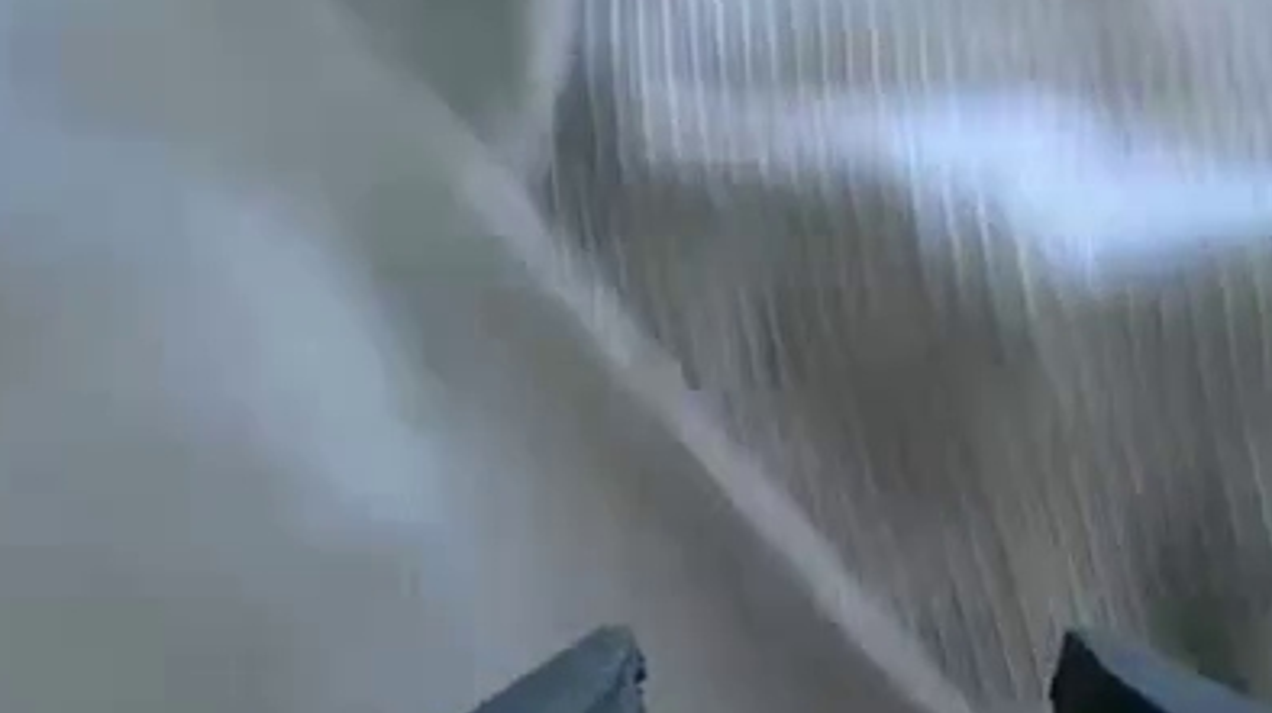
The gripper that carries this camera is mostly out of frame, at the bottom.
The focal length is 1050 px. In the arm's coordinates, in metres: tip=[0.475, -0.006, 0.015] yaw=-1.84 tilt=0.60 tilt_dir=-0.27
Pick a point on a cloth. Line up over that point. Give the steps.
Cloth: at (844, 301)
Spot straight below the gripper: (853, 711)
Offset right in the picture: about -0.001 m
Offset up in the picture: about 0.062 m
Picture right, in the arm's axes = (cos(yaw), sin(yaw)) = (cos(-1.84), sin(-1.84)) = (-0.266, -0.964)
Picture up, in the arm's axes = (-sin(yaw), cos(yaw)) = (0.964, -0.266)
Move = offset right * picture right + offset up * picture up = -0.001 * (-0.266, -0.964) + 0.062 * (0.964, -0.266) = (0.060, -0.016) m
New position = tip + move = (0.475, -0.006) + (0.060, -0.016) = (0.535, -0.022) m
Length of the move = sqrt(0.060^2 + (-0.016)^2) = 0.062 m
Lined up already (within 0.02 m)? 0.062 >= 0.02, so no
